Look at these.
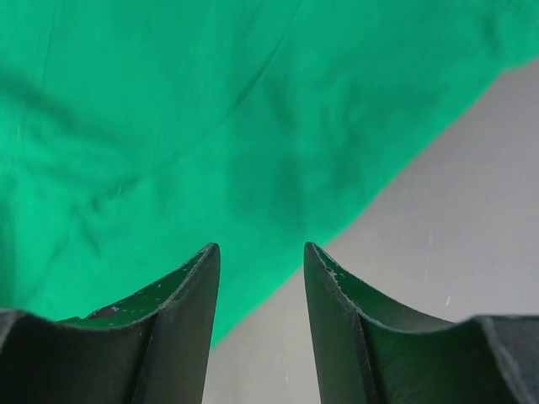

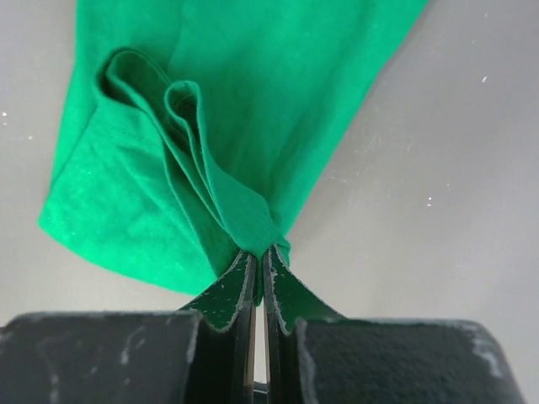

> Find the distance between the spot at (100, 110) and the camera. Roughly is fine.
Relative to the camera, the spot at (100, 110) sits at a depth of 21 cm.
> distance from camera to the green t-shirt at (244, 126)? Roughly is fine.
Looking through the camera, the green t-shirt at (244, 126) is about 22 cm away.
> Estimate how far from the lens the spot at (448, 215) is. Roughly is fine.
The spot at (448, 215) sits 25 cm from the camera.
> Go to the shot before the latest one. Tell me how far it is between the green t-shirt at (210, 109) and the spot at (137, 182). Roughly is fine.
Measured point to point, the green t-shirt at (210, 109) and the spot at (137, 182) are 6 cm apart.
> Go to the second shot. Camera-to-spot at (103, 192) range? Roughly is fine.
Relative to the camera, the spot at (103, 192) sits at a depth of 24 cm.
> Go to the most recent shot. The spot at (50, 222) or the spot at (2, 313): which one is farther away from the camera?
Of the spot at (50, 222) and the spot at (2, 313), the one farther from the camera is the spot at (2, 313).
